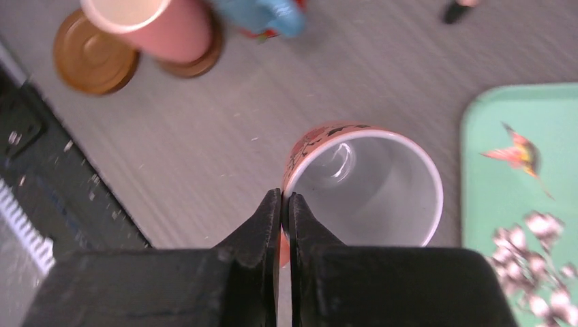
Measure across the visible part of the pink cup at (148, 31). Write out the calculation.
Physical size ≈ 10.6 cm
Opposite edges: (105, 31), (211, 31)
Size in pixels = 211 − 105 = 106 px
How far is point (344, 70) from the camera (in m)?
0.319
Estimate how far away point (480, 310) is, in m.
0.030
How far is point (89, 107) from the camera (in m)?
0.359
